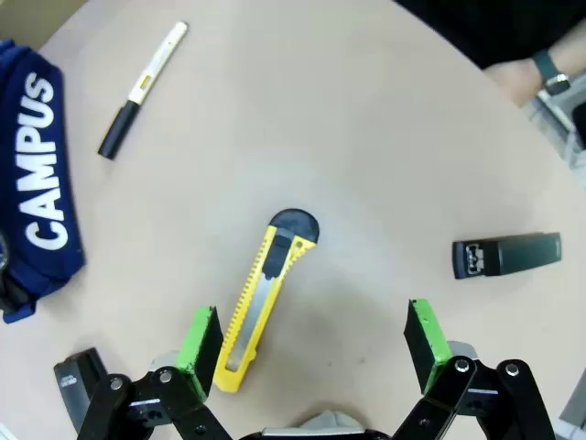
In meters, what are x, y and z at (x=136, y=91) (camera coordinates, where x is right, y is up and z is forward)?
(-0.129, 0.113, 0.239)

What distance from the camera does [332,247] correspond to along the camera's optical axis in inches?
9.87

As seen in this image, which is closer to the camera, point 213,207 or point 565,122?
point 213,207

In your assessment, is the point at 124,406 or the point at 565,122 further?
the point at 565,122

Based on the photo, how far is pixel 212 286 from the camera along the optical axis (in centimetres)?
23.8

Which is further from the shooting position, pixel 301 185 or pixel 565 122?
pixel 565 122

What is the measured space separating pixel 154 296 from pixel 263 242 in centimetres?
9.3

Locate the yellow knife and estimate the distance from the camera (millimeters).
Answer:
(261, 302), 234 millimeters

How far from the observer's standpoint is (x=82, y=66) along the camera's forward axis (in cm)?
24.1

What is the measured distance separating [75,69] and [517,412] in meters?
0.37

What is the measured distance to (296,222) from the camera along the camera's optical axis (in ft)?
0.78

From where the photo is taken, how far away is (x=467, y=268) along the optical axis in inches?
9.83

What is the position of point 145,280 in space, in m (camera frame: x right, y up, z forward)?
(-0.111, -0.040, 0.232)

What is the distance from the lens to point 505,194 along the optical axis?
275 millimetres

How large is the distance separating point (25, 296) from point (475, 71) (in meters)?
0.45

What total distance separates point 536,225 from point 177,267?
33.7cm

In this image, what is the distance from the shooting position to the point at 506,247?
0.22 m

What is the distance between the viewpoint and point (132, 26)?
0.25 meters
